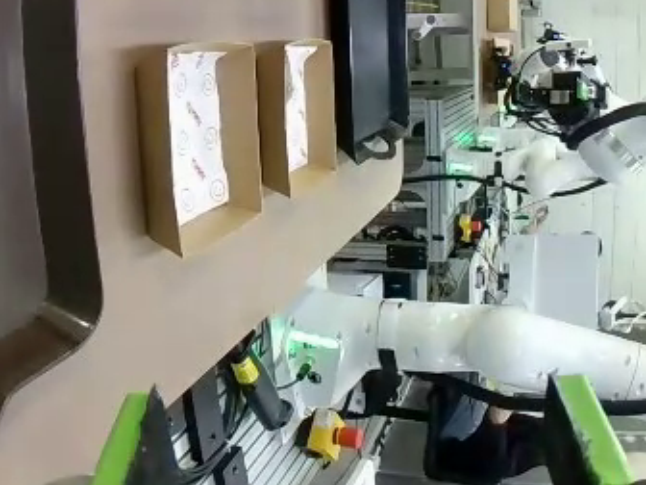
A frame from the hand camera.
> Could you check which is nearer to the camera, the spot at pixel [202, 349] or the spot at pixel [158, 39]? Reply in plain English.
The spot at pixel [158, 39] is nearer the lens.
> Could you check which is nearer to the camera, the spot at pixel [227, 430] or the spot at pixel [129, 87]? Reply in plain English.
The spot at pixel [129, 87] is nearer the lens.
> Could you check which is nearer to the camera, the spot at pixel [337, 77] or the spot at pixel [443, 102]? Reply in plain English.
The spot at pixel [337, 77] is nearer the lens.
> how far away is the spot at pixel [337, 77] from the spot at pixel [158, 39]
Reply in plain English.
Around 38.5 centimetres.
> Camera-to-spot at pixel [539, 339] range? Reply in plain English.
Roughly 97.4 centimetres.
